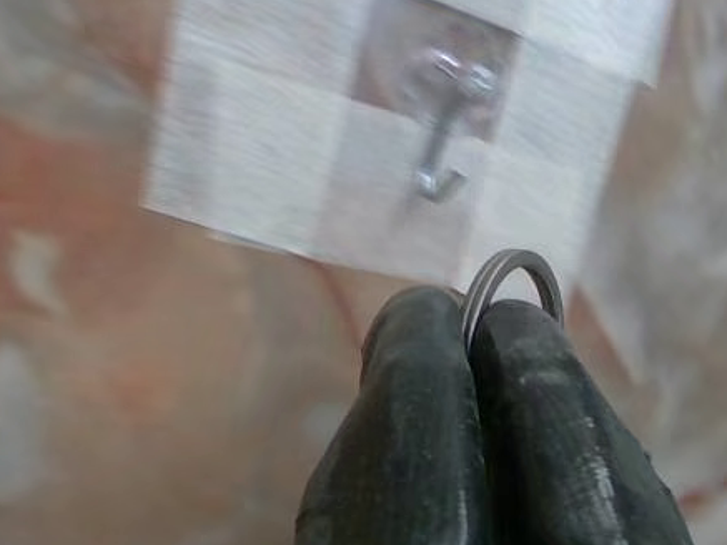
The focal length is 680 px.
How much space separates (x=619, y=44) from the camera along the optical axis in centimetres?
15.0

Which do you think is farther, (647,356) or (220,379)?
(647,356)

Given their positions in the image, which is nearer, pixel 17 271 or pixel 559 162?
pixel 17 271

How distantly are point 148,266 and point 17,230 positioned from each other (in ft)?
0.078

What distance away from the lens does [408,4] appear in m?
0.134

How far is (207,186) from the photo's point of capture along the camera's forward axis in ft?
0.435

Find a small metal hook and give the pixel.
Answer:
[441,130]

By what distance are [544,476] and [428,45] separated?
0.101 metres

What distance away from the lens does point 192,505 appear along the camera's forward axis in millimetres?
152

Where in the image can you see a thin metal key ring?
[513, 276]

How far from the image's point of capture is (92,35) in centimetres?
12.3

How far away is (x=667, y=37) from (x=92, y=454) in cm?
15.7

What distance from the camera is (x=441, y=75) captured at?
14.0 cm

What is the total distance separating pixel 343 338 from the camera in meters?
0.150

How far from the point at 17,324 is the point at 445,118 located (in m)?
0.094

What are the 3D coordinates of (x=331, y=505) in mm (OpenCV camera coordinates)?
(-3, 21, 59)

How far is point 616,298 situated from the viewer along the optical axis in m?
0.167

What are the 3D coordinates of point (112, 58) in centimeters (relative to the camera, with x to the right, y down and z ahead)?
(-4.5, -3.8, 12.4)

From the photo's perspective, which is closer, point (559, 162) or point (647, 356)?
point (559, 162)
